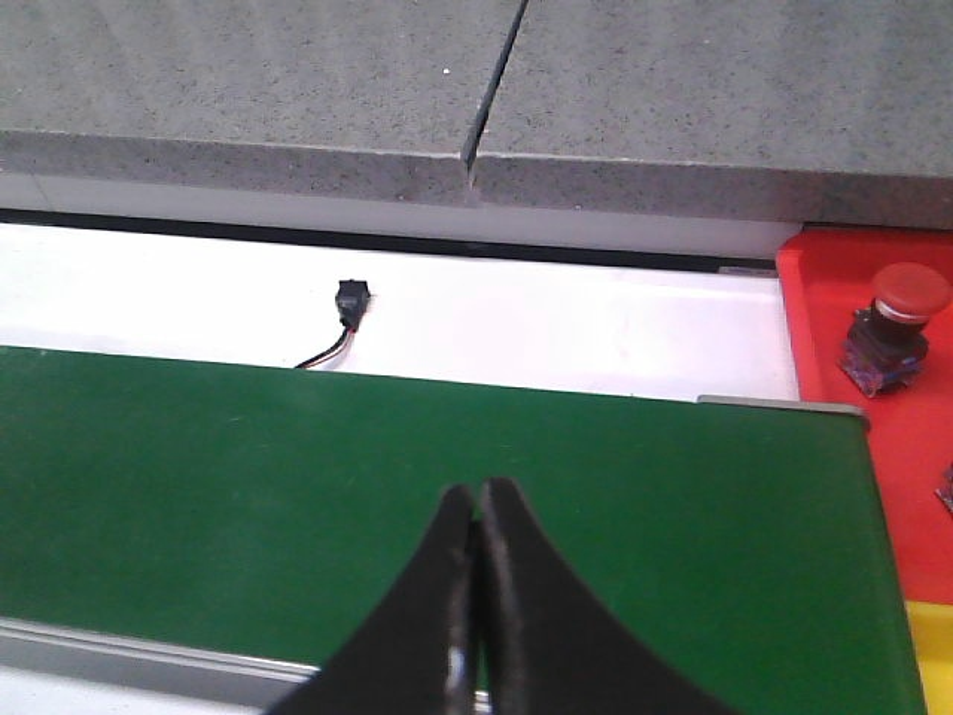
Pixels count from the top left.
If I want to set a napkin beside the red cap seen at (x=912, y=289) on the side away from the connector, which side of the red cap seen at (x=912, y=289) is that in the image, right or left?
Right.
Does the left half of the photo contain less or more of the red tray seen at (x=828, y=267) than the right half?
Less.
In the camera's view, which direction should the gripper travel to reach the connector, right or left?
Left.
